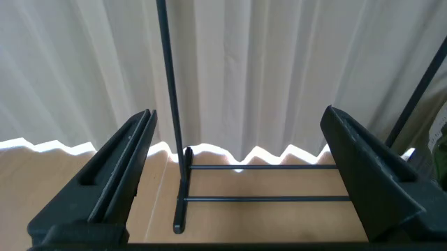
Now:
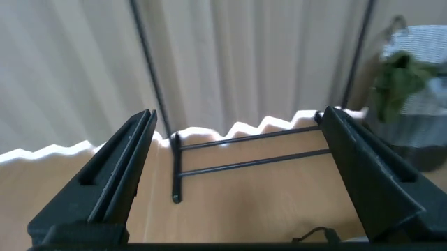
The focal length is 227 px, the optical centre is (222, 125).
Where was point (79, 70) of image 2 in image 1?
[93, 67]
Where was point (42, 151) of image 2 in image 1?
[45, 145]
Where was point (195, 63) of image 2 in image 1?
[221, 78]
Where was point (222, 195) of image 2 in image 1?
[230, 234]
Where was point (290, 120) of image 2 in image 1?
[317, 154]
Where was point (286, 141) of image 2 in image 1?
[310, 177]
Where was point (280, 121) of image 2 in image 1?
[304, 153]
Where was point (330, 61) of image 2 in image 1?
[376, 96]
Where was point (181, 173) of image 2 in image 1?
[188, 198]
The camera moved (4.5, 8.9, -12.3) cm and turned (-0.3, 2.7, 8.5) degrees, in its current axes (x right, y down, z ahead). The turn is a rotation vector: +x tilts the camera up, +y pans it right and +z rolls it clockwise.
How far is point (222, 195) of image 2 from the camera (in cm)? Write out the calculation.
In image 1: (230, 234)
Lens distortion: small
Without the rotation = (230, 234) rotated by (0.3, -2.7, -8.5) degrees = (235, 231)
Parallax in y = 231 − 195 = 36 px
Pixels from centre = 231 − 125 = 106 px
Depth = (focal length × move down − pixels from centre × move ahead) / parallax = (227 × 8.9 − 106 × (-12.3)) / 36 = (2020.3 − (-1303.8)) / 36 = 3324.1 / 36 = 92.3 cm
